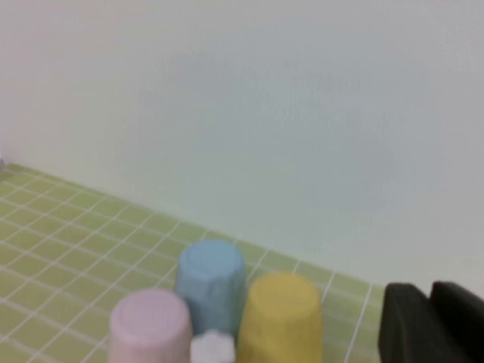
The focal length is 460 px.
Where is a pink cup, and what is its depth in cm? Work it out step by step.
Pixel: (150, 327)
Edges: (110, 325), (190, 325)
Size in the image = 190 - 110 = 80 px
Real size: about 6.0 cm
Depth = focal length * real size / size in the image = 460 * 6.0 / 80 = 34.5 cm
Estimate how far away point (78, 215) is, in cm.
73.0
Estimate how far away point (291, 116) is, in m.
0.542
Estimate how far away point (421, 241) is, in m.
0.546
